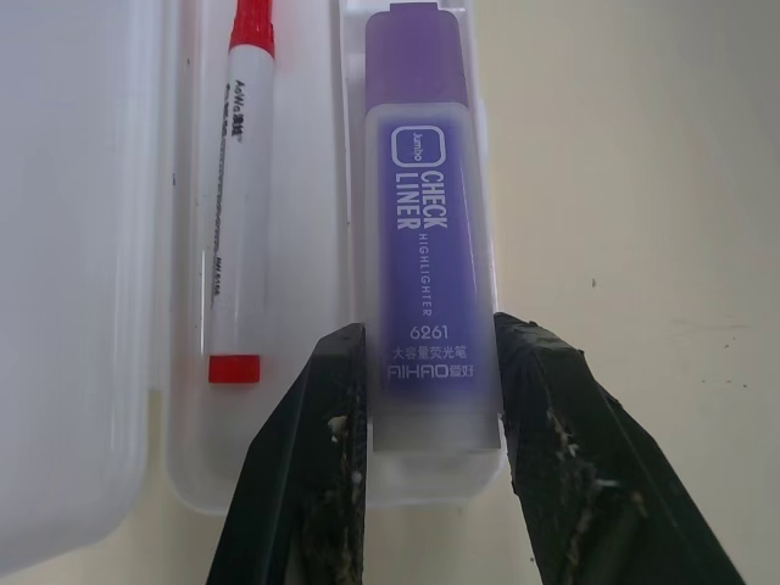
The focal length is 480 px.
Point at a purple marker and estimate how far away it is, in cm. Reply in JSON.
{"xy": [432, 338], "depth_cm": 8.6}
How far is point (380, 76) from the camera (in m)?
0.109
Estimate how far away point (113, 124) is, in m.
0.141
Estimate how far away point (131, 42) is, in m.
0.135
